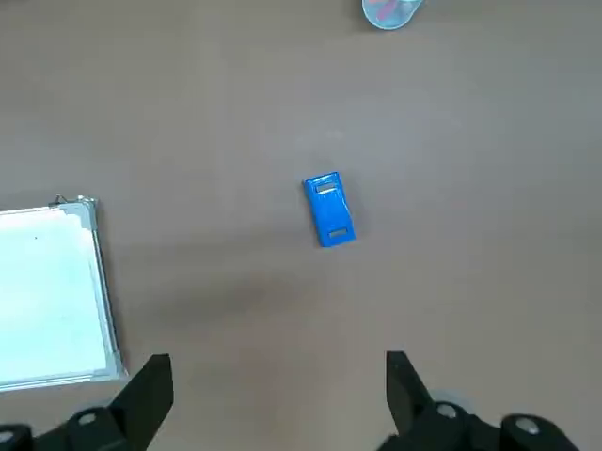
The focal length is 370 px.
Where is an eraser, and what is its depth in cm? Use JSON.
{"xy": [329, 209], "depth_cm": 55.0}
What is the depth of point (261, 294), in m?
0.60
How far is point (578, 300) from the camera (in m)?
0.60
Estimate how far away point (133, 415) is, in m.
0.11
